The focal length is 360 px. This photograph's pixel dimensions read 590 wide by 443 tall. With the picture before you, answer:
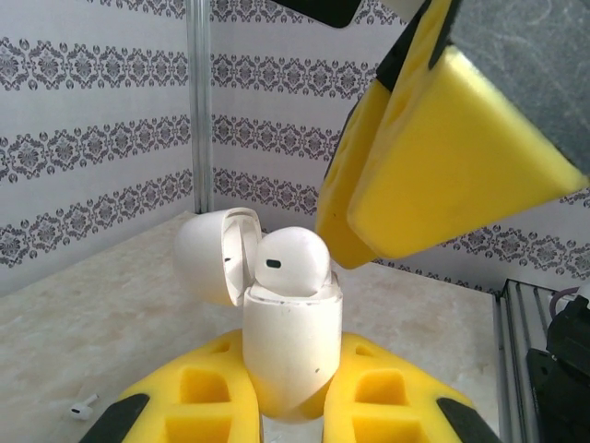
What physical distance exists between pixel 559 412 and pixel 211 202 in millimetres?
812

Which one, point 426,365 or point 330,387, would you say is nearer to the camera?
point 330,387

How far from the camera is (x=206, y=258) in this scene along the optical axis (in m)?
0.070

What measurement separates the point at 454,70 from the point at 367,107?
0.199ft

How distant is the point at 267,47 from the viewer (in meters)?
0.763

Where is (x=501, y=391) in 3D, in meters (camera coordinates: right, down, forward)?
(0.272, 0.214, 0.460)

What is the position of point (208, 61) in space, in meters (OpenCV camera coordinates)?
(-0.185, -0.377, 0.834)

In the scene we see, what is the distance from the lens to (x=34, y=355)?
18.09 inches

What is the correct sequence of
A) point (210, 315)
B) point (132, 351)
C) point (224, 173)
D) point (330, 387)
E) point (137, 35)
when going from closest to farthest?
point (330, 387), point (132, 351), point (210, 315), point (137, 35), point (224, 173)

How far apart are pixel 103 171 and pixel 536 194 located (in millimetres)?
759

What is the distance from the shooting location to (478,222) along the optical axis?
7.0 cm

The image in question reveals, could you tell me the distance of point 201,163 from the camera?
3.033 ft

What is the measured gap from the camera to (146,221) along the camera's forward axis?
824 millimetres

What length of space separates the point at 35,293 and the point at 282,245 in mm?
659

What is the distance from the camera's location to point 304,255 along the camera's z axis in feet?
0.230

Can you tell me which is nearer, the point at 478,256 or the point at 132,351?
the point at 132,351

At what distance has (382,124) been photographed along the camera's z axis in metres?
0.087

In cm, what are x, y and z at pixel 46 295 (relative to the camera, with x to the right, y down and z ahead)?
(-38.7, 11.4, 57.3)

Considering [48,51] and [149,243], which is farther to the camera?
[149,243]

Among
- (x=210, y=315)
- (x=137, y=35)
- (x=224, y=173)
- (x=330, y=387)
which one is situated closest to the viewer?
(x=330, y=387)

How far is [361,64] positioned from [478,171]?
2.295 feet

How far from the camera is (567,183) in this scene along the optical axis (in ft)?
0.204

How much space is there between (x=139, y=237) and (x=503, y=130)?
799 millimetres
